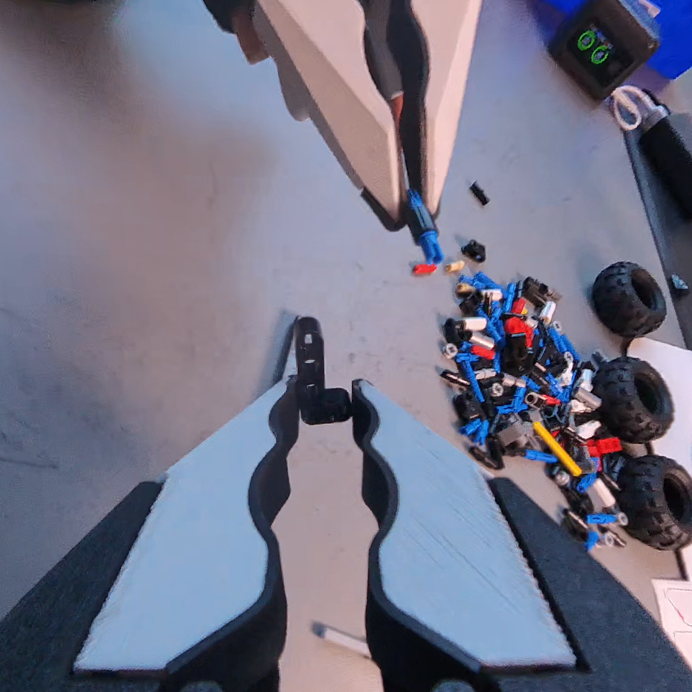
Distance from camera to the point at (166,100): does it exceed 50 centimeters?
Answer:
No
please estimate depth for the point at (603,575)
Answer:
7.2 centimeters
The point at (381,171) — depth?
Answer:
14.6 centimeters
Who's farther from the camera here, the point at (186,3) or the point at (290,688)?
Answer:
The point at (186,3)
